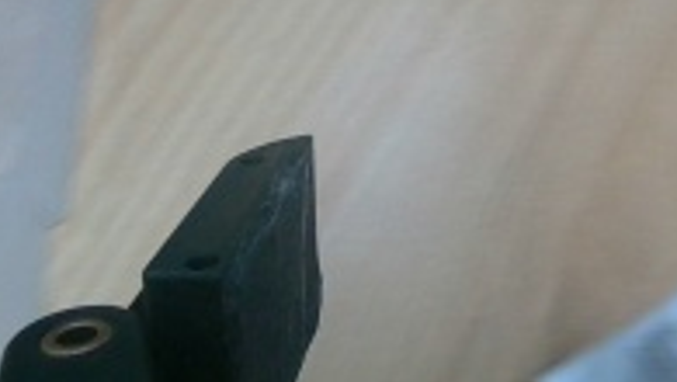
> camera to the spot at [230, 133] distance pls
Approx. 16.7 cm
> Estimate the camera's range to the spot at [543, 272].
Approx. 13.8 cm
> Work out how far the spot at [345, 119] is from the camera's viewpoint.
Approx. 16.3 cm
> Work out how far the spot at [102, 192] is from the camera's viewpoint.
Approx. 16.5 cm
